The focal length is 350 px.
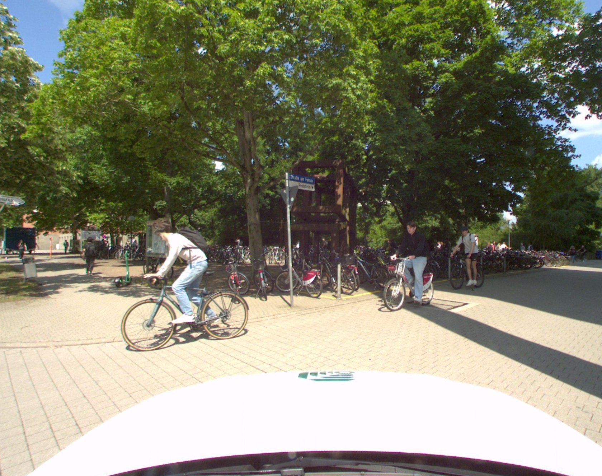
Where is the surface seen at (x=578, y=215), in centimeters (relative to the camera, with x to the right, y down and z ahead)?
(3299, -260, 3929)

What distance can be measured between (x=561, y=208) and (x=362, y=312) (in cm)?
4523

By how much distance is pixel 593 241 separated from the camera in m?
48.0

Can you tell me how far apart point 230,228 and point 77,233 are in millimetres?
20379

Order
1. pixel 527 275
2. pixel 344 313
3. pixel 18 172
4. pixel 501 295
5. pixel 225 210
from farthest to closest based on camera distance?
pixel 225 210, pixel 527 275, pixel 18 172, pixel 501 295, pixel 344 313

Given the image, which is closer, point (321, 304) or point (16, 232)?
point (321, 304)

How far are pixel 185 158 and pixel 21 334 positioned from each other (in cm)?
826

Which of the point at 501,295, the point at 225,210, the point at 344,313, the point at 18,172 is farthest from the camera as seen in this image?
the point at 225,210

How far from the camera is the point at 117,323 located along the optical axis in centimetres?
631

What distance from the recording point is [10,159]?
35.0 feet

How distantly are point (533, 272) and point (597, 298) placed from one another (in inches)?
395

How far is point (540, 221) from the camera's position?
131 feet

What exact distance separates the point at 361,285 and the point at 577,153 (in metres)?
17.0

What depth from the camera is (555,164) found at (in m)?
18.2

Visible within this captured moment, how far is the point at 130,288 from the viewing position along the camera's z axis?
10783mm

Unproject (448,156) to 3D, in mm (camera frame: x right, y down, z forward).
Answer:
(5475, -2972, 12507)

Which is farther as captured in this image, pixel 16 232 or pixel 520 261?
pixel 16 232

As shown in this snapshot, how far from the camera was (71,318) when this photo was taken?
692 cm

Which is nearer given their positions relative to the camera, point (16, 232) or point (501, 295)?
point (501, 295)

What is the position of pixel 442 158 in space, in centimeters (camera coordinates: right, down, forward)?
(540, -298, 1283)

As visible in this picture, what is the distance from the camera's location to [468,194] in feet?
43.4

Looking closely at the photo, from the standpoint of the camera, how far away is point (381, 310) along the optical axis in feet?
23.3

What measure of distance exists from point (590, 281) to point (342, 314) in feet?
43.4
